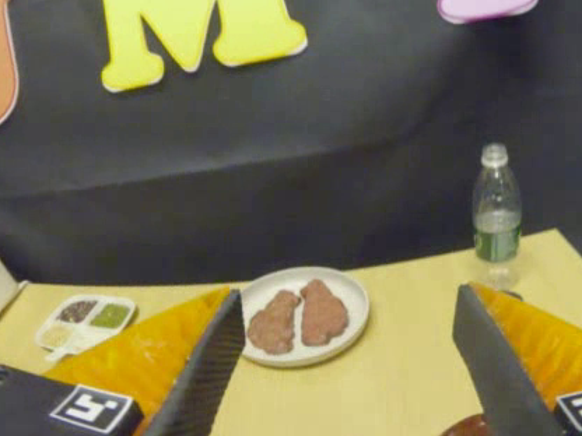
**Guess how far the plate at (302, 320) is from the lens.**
593 millimetres

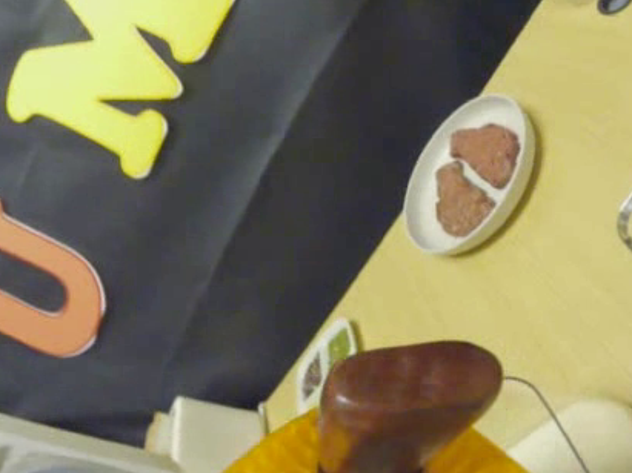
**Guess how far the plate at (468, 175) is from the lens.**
542 millimetres

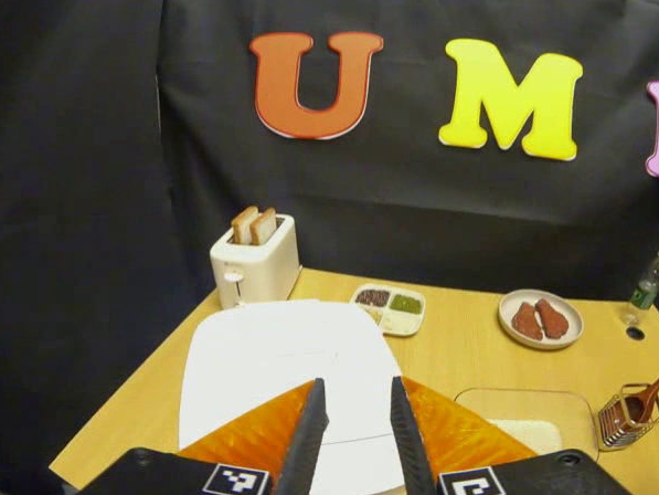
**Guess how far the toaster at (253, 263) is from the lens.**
587 millimetres

